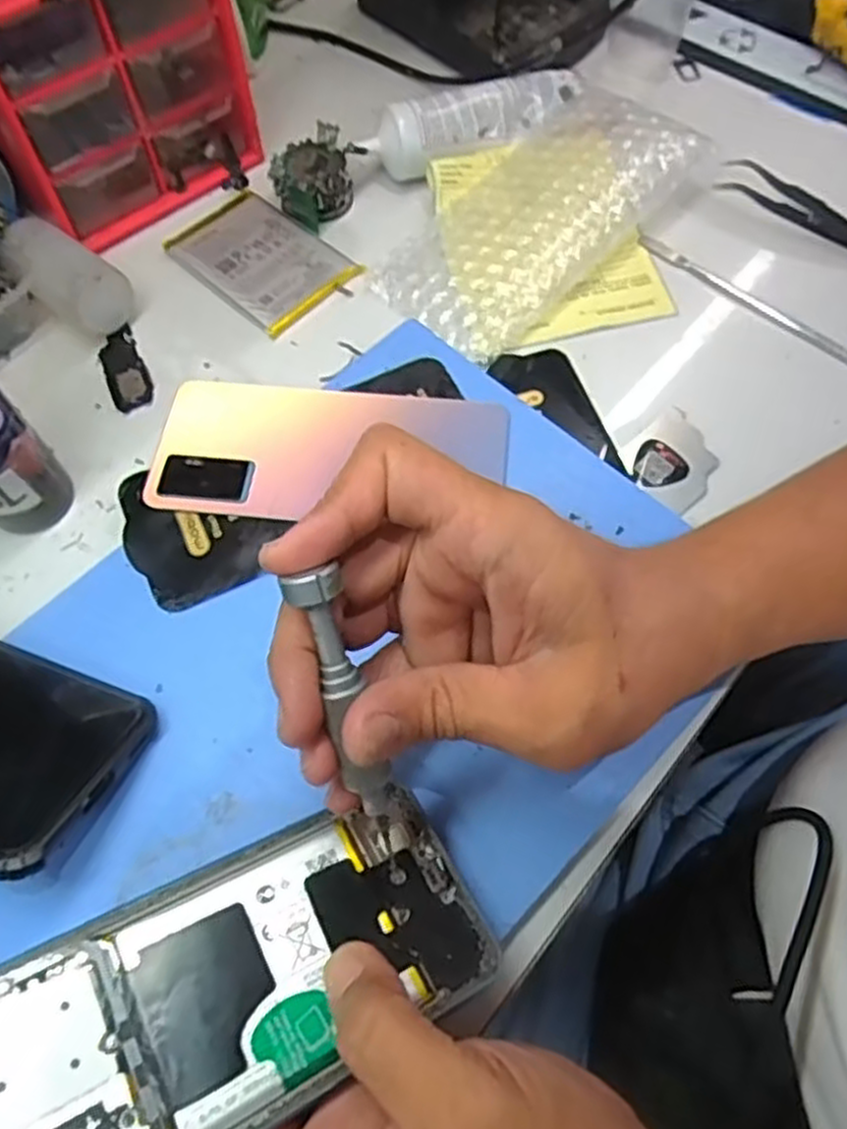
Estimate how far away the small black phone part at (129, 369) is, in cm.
39.5
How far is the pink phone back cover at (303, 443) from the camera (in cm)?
36.0
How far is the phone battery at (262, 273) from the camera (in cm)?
42.1
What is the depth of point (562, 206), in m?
0.395
